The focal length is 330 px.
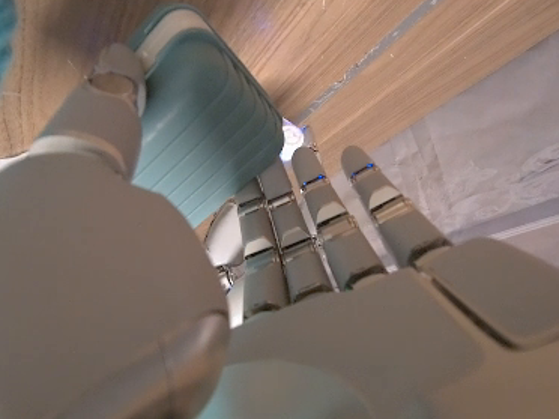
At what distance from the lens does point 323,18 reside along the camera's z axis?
268 mm

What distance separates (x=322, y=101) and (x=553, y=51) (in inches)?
12.52

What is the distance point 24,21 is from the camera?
0.597 ft

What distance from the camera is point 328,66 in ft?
1.087

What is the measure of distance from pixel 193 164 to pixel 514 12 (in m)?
0.410

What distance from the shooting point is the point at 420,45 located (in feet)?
1.177

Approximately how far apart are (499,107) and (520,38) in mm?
90

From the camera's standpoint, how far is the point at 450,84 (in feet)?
1.581

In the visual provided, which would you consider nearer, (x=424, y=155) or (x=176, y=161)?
(x=176, y=161)

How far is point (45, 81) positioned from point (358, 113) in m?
0.358

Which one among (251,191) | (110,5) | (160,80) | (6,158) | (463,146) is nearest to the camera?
(160,80)

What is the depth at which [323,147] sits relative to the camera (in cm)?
53.7

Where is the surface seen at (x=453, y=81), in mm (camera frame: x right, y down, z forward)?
(240, -163, 475)

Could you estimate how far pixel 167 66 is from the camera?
10.7cm

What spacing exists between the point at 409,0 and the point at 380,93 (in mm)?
147

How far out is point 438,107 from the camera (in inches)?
21.75

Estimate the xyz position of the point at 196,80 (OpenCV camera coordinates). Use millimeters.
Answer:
(-27, -39, 108)

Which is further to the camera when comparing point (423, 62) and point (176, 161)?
point (423, 62)

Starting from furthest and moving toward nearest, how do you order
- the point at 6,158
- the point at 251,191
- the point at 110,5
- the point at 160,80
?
the point at 6,158
the point at 110,5
the point at 251,191
the point at 160,80

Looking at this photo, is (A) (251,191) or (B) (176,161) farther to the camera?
(A) (251,191)

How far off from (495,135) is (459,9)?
232 mm

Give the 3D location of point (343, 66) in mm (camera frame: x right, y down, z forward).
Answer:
(64, -132, 340)

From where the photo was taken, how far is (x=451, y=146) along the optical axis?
1.768 feet
